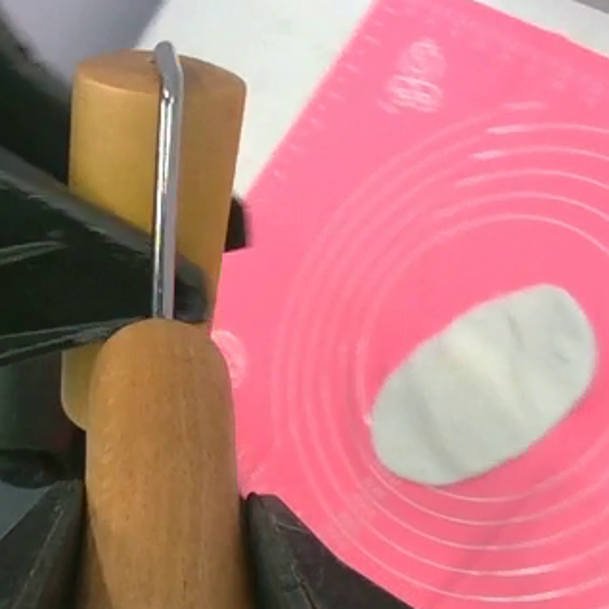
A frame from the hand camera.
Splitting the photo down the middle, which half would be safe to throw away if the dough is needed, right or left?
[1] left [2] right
1
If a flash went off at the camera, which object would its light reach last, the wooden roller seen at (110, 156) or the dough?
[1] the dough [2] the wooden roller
1
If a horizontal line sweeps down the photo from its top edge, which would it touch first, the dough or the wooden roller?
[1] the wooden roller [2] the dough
1
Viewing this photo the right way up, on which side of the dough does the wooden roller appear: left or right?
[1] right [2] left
2
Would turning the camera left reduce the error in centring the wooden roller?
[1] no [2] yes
2
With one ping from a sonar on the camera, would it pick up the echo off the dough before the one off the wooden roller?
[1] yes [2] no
2
